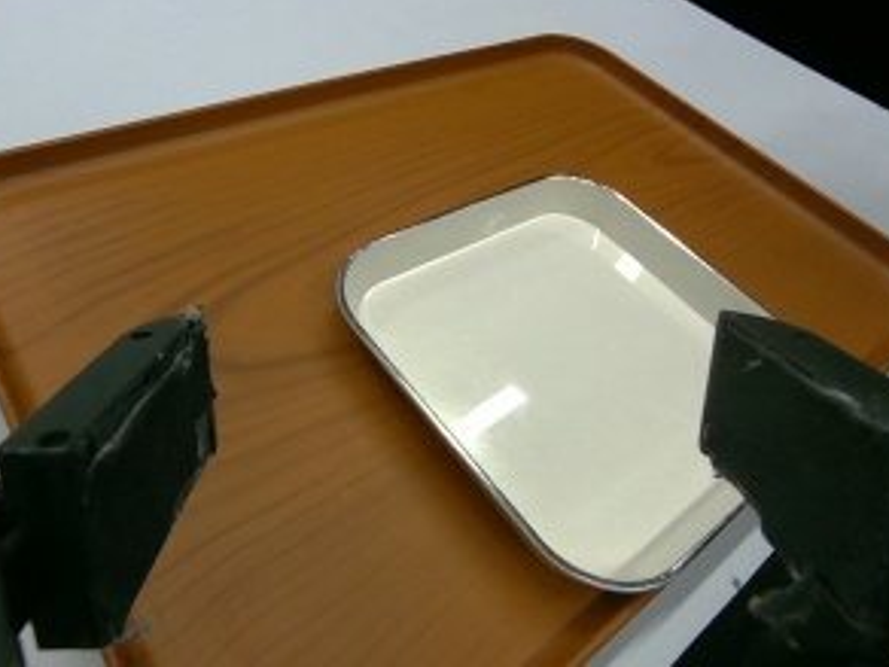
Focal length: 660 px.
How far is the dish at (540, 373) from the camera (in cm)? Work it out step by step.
Real size ≈ 15.2 cm
Opposite edges: (463, 207), (726, 523)
Size in pixels = √((726 - 463)² + (523 - 207)²) = 411 px
Depth = focal length · real size / size in pixels = 660 · 15.2 / 411 = 24.4 cm
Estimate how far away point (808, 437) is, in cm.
7.4
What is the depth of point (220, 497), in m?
0.192
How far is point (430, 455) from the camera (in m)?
0.215
